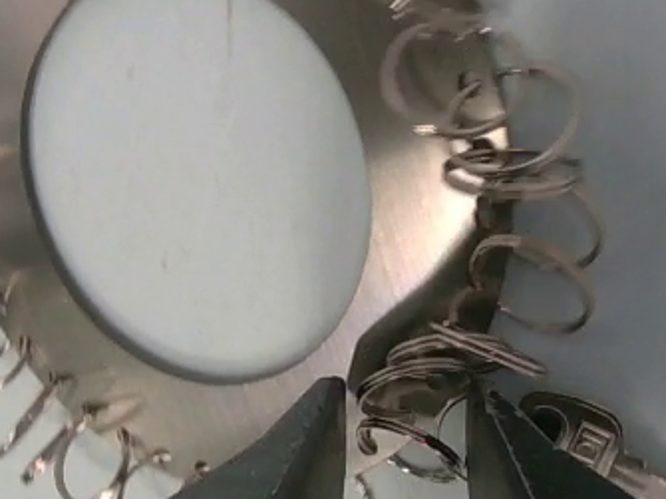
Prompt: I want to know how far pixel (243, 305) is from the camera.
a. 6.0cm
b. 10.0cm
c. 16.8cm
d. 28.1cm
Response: c. 16.8cm

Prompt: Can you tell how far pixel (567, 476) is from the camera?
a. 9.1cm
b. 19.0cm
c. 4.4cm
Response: a. 9.1cm

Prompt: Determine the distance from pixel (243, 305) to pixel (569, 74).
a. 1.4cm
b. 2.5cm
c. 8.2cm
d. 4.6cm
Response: c. 8.2cm

